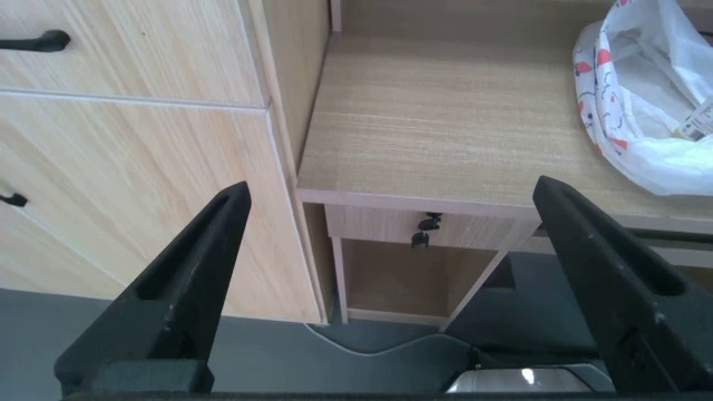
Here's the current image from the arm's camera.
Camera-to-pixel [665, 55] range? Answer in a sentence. The camera's distance to pixel [665, 55] comes out to 53.4 cm.
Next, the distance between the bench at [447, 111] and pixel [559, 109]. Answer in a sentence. The distance of the bench at [447, 111] from pixel [559, 109] is about 16.2 cm.
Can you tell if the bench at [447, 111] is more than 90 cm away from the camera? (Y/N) N
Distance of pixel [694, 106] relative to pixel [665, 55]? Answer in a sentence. The estimated distance from pixel [694, 106] to pixel [665, 55] is 8.5 cm.
